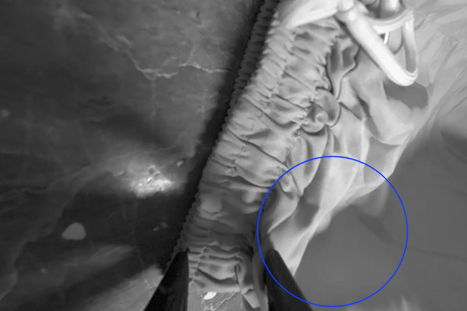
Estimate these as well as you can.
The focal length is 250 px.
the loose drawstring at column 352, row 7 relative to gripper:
2 inches right, 3 inches up, 1 inch forward
